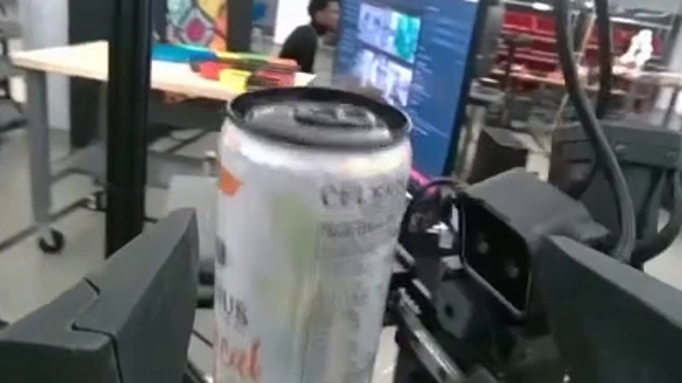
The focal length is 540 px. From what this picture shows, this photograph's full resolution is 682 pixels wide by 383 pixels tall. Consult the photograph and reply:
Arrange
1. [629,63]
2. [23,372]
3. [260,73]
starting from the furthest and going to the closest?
[629,63]
[260,73]
[23,372]

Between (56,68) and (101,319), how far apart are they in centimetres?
258.5

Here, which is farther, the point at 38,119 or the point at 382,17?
the point at 38,119

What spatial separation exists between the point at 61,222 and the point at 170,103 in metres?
0.951

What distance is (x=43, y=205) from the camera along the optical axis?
2.668m

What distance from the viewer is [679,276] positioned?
3380 millimetres

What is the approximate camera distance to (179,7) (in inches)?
147.49

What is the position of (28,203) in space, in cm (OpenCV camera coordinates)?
(-186.5, 7.2, 318.9)

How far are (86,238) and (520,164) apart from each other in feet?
9.611

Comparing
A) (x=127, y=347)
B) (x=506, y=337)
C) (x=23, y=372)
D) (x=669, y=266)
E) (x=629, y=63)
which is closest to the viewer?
(x=23, y=372)

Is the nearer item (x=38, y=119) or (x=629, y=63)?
(x=38, y=119)

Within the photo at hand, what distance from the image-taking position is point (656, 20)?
4.708 meters

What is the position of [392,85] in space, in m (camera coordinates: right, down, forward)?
(0.114, -0.237, 1.175)

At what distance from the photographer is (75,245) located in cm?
282.0

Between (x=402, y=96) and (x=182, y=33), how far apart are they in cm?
311.3

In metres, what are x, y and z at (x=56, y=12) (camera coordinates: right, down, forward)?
(-1.934, -1.221, 3.568)

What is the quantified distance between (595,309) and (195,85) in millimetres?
2335

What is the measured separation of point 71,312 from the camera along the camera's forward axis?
0.068 m

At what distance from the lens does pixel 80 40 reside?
3.512 m

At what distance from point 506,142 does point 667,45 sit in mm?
2135

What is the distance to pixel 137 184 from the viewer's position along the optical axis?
59.5 cm

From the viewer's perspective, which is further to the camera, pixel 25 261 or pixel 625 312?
pixel 25 261

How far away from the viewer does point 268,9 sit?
494.1 cm
